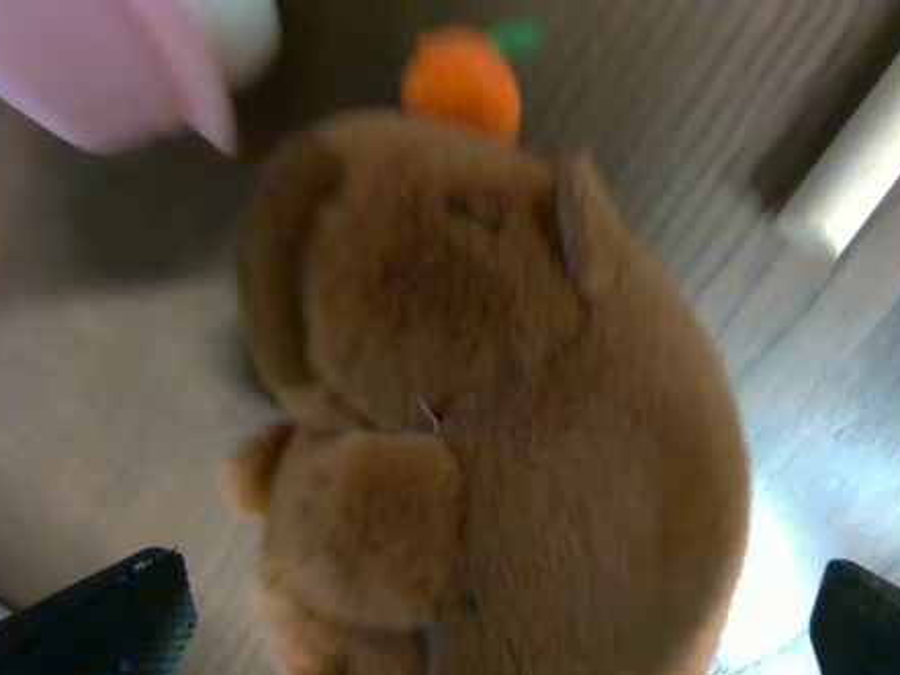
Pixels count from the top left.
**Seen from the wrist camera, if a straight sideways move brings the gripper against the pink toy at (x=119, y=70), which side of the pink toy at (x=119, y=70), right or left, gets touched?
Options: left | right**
right

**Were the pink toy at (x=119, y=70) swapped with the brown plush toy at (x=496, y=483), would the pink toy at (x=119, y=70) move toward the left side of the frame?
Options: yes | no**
no

